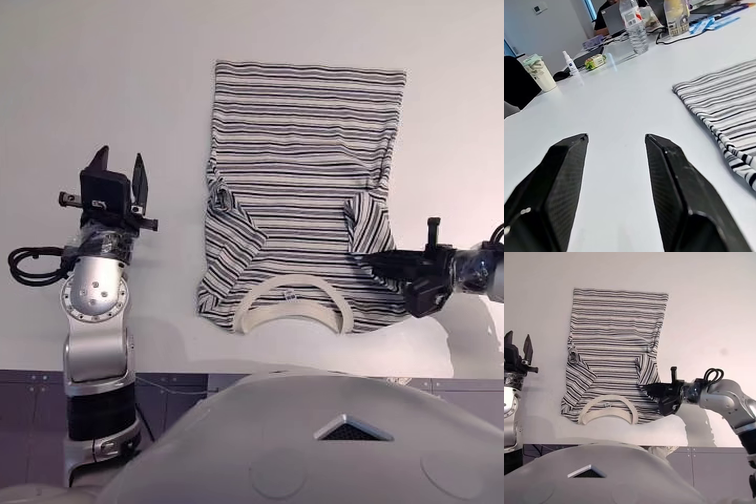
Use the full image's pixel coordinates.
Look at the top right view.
A grasp on the cup at pixel column 540, row 73 requires a jaw opening of about 0.08 meters.
The distance between the lens and the cup at pixel column 540, row 73 is 0.75 meters.
